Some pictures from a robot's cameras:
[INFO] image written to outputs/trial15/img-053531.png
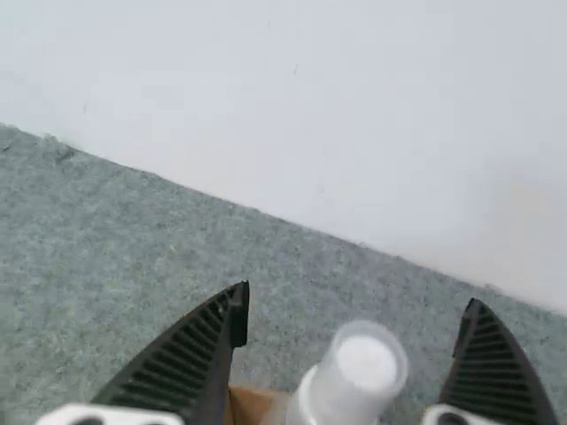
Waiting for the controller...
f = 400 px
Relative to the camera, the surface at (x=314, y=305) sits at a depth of 38 cm.
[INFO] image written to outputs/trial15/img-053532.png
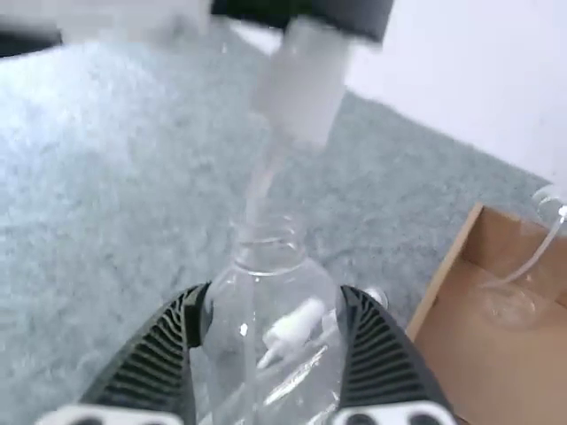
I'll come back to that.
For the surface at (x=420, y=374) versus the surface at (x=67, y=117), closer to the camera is the surface at (x=420, y=374).
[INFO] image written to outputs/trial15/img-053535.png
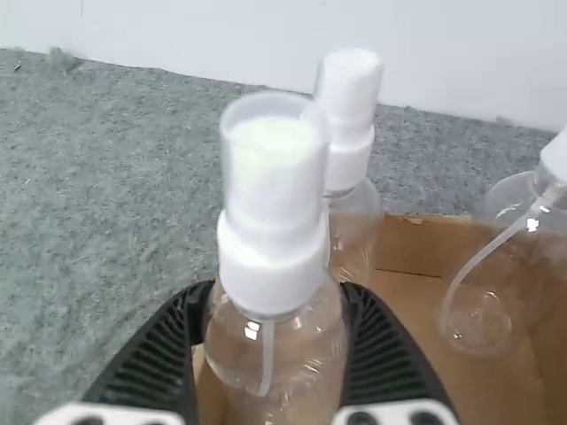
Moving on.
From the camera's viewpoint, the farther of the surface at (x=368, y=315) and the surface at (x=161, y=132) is the surface at (x=161, y=132).
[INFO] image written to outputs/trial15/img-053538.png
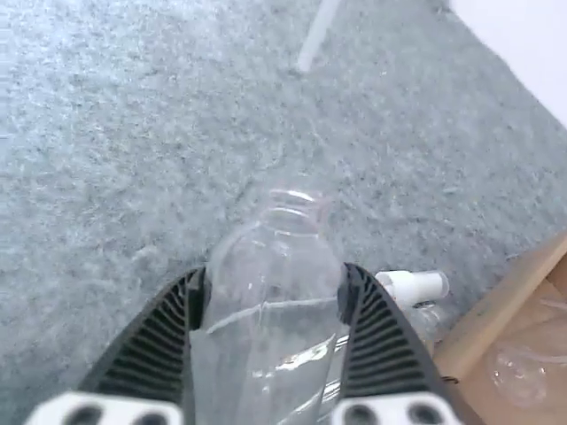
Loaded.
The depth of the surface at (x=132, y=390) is 8 cm.
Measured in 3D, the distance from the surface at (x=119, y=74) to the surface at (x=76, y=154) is 8 cm.
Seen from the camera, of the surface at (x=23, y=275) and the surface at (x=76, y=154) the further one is the surface at (x=76, y=154).
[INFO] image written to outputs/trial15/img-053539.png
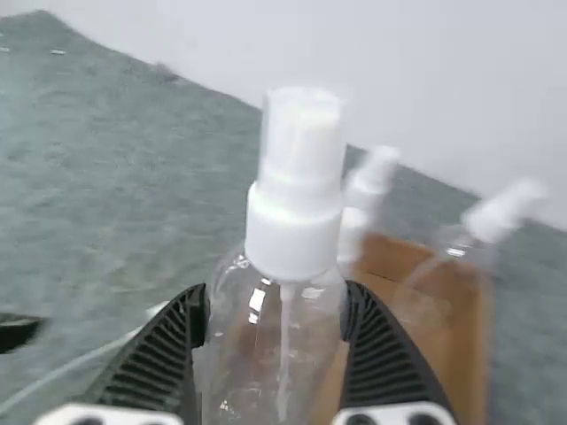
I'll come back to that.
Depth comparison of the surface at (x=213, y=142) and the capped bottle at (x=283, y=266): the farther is the surface at (x=213, y=142).
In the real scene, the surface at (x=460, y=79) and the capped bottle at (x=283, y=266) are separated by 36 cm, point to point.
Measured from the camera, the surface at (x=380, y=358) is 9 cm away.
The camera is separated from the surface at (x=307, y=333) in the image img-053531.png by 36 cm.
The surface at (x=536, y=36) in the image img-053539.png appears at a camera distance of 33 cm.
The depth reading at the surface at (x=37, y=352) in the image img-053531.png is 32 cm.
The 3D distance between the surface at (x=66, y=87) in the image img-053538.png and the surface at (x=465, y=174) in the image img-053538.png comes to 31 cm.
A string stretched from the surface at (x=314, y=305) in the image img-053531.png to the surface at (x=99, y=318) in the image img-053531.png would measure 19 cm.
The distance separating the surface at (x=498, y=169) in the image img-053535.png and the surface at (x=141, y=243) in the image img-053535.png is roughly 28 cm.
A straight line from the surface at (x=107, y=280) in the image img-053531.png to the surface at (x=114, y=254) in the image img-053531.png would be 3 cm long.
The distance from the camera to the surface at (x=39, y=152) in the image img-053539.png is 41 cm.
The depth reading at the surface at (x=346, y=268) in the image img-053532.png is 29 cm.
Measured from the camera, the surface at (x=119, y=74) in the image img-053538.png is 29 cm away.
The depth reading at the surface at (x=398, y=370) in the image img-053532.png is 9 cm.
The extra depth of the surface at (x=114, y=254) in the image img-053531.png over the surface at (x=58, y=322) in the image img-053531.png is 6 cm.
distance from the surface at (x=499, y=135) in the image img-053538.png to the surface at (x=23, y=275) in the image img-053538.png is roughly 38 cm
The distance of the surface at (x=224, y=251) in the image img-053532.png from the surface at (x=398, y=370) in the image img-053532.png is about 21 cm.
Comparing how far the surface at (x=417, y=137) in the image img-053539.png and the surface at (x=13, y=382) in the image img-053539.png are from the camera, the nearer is the surface at (x=13, y=382) in the image img-053539.png.
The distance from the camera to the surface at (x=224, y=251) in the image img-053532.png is 29 cm.
